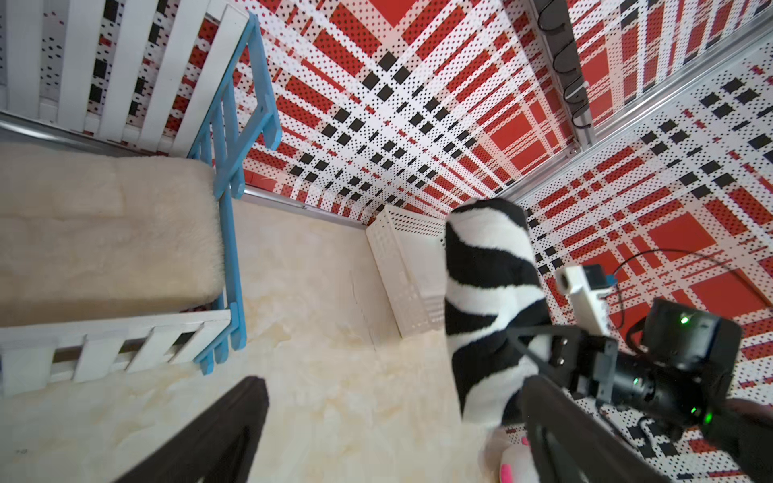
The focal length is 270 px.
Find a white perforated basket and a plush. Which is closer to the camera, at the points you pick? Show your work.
White perforated basket: at (414, 306), depth ≈ 49.8 cm
Plush: at (111, 238), depth ≈ 21.1 cm
Compare the depths: 21.1 < 49.8
Closer to the camera: plush
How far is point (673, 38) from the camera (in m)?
0.465
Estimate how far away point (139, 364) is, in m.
0.234
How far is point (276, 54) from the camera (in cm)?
33.1
